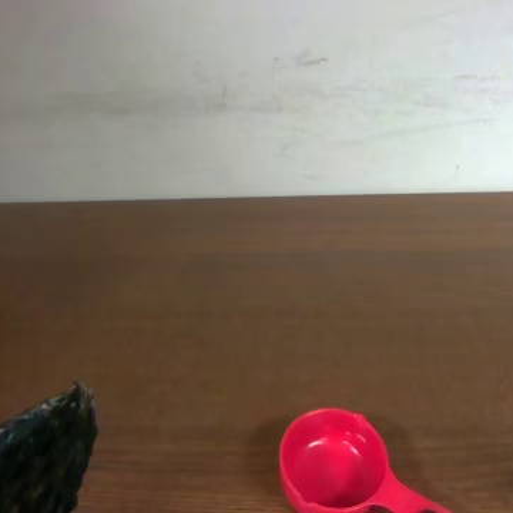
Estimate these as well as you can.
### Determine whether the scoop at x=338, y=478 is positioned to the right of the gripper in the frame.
yes

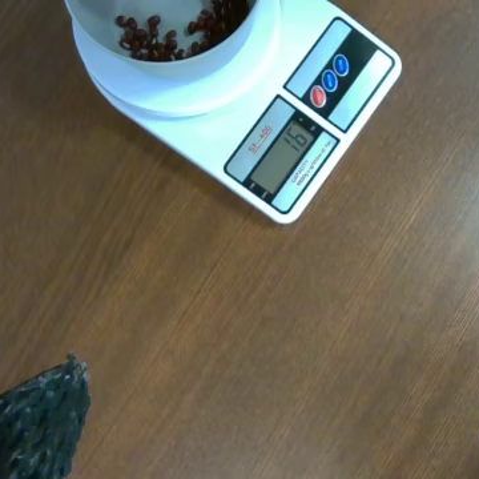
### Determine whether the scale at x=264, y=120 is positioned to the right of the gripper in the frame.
no

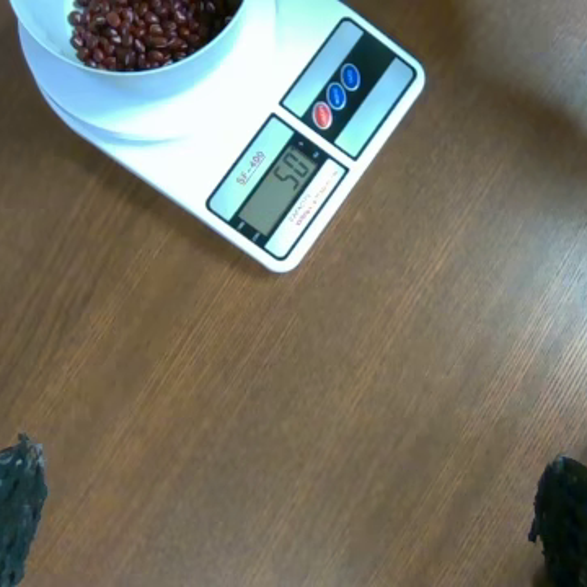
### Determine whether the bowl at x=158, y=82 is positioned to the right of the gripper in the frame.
no

